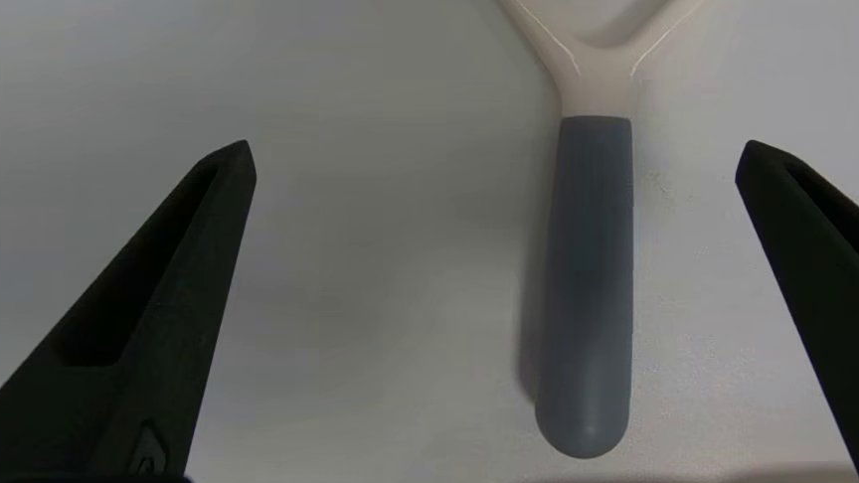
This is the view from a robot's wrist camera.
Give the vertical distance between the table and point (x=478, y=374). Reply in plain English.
Relative to the table, the height of point (x=478, y=374) is 0.000 m.

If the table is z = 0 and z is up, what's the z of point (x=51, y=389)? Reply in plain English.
Point (x=51, y=389) is 0.111 m above the table.

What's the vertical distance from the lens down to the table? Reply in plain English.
The lens's height over the table is 0.175 m.

